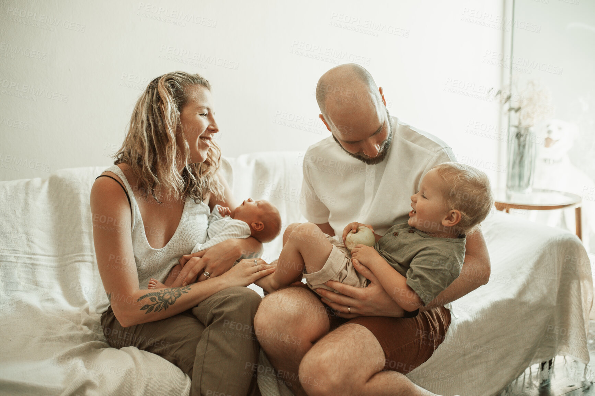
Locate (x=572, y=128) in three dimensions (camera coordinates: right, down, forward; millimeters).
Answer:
(2024, -514, 3059)

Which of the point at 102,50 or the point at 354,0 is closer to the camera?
the point at 102,50

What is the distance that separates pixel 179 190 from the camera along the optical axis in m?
1.55

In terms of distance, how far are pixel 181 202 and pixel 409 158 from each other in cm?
85

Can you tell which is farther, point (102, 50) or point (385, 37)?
point (385, 37)

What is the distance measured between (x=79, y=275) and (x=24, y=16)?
1.27 m

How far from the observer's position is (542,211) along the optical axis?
3480mm

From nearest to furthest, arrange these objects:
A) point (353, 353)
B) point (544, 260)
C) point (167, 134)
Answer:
1. point (353, 353)
2. point (167, 134)
3. point (544, 260)

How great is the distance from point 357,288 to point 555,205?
1802mm

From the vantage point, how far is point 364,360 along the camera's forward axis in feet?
3.78

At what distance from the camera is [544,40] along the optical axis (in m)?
3.24

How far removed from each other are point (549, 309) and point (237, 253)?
1290 millimetres

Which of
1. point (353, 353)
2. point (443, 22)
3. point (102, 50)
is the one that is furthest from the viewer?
point (443, 22)

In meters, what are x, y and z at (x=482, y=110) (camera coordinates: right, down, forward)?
(1.65, -0.78, 3.70)

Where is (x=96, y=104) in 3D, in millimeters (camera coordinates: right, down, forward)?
(-1040, -483, 2152)

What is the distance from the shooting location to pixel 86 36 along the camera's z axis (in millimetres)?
2092

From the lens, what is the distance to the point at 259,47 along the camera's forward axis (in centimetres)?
258

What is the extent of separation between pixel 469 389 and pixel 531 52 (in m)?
2.91

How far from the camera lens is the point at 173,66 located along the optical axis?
2328mm

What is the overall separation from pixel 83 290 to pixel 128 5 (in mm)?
1482

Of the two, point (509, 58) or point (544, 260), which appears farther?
point (509, 58)

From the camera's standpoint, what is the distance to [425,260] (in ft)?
3.91

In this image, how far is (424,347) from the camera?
1.30 meters
